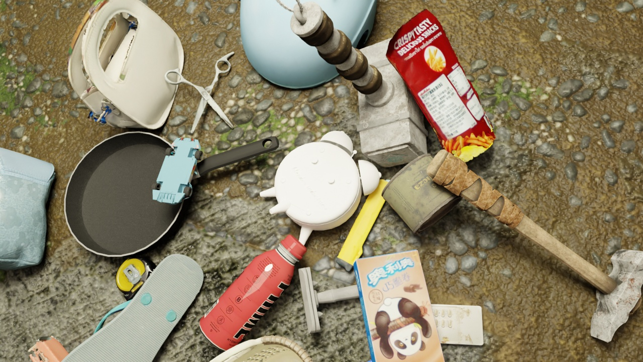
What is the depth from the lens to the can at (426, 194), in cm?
64.2
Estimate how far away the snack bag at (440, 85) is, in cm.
64.5
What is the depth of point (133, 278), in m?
0.681
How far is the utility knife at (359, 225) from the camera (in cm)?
68.0
